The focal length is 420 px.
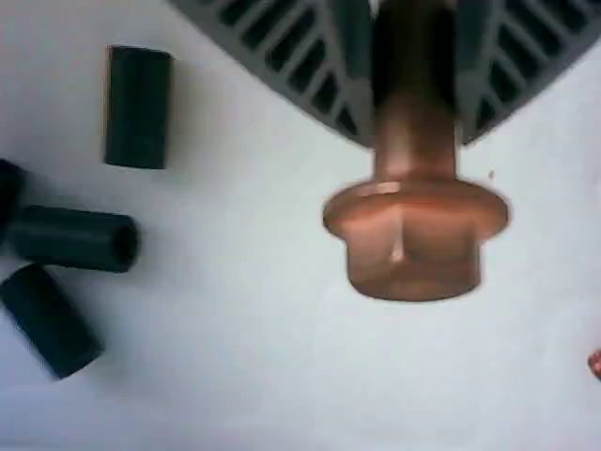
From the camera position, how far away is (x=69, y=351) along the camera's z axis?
23.0cm

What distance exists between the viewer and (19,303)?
0.229 m

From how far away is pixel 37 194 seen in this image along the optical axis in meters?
0.245

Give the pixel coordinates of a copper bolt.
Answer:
[413, 221]

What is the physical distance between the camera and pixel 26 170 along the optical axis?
245 millimetres

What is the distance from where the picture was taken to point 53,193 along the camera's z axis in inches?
9.70
